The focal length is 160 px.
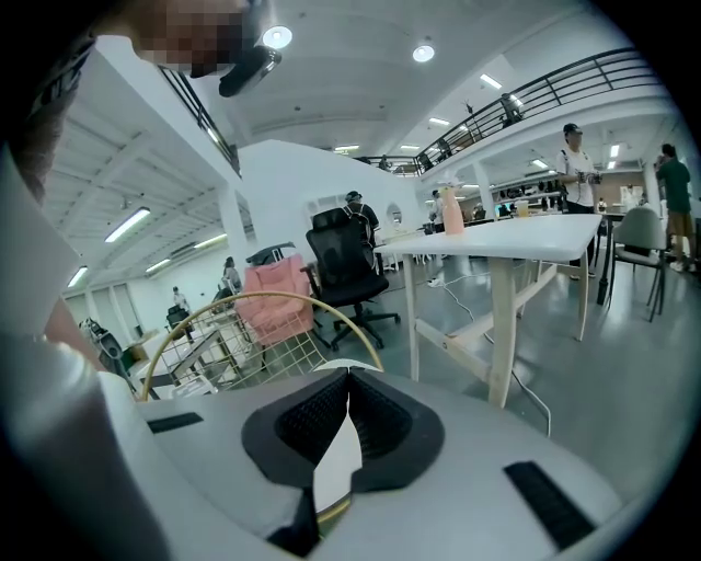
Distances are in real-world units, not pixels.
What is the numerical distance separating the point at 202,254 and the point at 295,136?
575.8 centimetres

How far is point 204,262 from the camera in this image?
14.784ft

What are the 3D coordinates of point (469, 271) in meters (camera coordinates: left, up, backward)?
(-1.904, 0.218, -2.278)

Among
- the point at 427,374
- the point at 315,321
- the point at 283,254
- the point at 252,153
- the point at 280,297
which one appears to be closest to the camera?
the point at 427,374

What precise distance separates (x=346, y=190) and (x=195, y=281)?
18.424 feet

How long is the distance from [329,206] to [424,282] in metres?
2.382

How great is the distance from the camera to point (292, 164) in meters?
3.007

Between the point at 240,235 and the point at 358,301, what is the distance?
227.0 centimetres

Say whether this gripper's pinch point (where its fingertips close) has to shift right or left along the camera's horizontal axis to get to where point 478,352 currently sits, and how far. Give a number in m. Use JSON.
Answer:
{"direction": "right", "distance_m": 0.843}

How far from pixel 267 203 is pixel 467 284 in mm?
3734

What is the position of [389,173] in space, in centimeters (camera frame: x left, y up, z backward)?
(-103.6, 285.7, -371.5)

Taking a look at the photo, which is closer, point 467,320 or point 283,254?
point 467,320

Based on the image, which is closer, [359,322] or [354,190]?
[359,322]

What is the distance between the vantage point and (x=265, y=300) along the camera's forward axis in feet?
4.961

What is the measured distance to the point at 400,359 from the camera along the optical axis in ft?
3.382

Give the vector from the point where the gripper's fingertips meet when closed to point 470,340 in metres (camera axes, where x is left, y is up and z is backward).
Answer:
(-0.395, -0.124, -0.339)

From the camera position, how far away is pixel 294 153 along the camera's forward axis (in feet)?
9.791

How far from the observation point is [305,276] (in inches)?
57.60

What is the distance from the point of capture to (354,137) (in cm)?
601.7

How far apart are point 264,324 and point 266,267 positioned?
724mm

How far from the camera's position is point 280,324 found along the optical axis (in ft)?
3.970

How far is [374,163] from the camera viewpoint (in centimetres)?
525.1

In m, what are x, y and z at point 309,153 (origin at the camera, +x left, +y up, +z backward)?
(0.883, 2.929, -3.078)

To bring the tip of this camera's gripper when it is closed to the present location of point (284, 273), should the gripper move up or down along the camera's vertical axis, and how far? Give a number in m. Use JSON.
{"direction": "up", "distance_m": 0.174}

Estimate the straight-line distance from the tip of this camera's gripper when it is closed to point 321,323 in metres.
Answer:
1.834

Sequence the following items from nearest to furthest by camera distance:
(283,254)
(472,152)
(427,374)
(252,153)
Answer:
(427,374) < (283,254) < (252,153) < (472,152)

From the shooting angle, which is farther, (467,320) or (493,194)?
(493,194)
